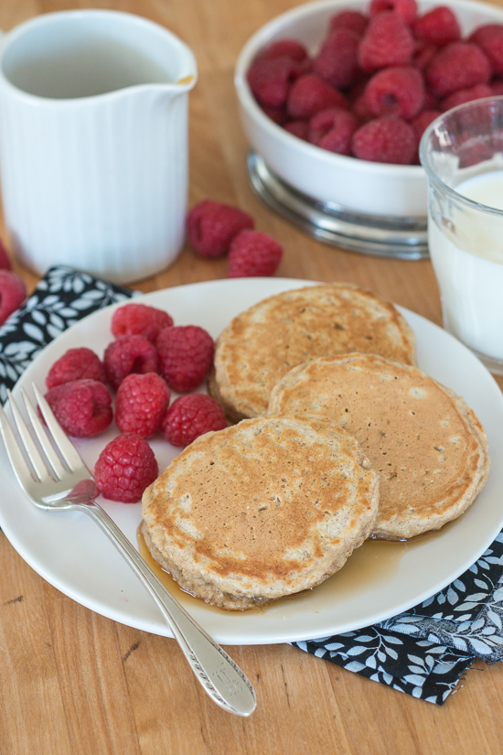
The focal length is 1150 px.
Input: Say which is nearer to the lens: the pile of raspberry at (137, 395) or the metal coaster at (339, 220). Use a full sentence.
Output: Between the pile of raspberry at (137, 395) and the metal coaster at (339, 220), the one more in the foreground is the pile of raspberry.
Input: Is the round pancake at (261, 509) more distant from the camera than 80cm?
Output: no
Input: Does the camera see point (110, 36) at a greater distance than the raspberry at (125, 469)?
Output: yes
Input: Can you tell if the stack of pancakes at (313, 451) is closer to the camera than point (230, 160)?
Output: yes
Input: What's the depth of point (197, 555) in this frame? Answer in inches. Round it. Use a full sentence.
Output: Point (197, 555) sits 16in from the camera.
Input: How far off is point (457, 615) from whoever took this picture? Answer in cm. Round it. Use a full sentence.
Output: The z-distance from the camera to point (457, 615) is 42cm.
